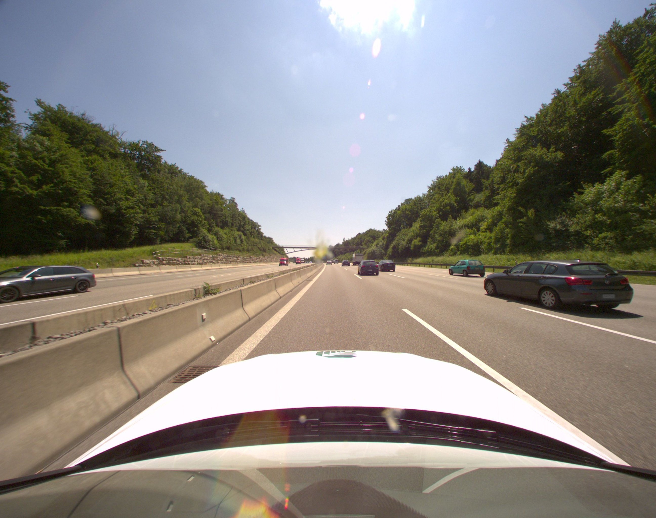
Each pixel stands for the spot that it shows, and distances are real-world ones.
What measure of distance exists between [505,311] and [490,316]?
37.5 inches

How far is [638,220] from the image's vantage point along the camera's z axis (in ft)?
64.2

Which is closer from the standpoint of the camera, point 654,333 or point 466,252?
point 654,333

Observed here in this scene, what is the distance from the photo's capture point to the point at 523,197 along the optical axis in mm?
32771

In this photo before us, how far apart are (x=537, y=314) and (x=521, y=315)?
0.41 meters

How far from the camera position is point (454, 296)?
9818 mm

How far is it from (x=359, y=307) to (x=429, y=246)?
56109mm

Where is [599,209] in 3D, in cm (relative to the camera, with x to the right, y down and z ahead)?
(2510, -443, 2310)

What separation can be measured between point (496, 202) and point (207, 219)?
7860cm

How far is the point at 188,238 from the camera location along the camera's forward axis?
67294 millimetres

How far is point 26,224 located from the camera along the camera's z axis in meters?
26.5

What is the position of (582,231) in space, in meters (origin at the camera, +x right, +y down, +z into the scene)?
(24.74, -2.53, 24.25)

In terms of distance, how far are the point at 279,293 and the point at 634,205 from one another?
2866 cm

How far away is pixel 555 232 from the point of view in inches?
1019

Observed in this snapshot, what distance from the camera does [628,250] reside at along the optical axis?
19.5 metres

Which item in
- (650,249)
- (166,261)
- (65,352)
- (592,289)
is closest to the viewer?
(65,352)

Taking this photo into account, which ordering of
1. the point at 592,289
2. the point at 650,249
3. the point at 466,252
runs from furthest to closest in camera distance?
the point at 466,252 > the point at 650,249 > the point at 592,289

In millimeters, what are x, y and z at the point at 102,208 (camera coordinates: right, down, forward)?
(-32651, -6877, 34793)

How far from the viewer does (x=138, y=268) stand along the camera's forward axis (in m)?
29.1

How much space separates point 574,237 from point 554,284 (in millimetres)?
24997

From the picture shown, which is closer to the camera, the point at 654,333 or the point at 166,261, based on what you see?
the point at 654,333

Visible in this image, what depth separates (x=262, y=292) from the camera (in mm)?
7927
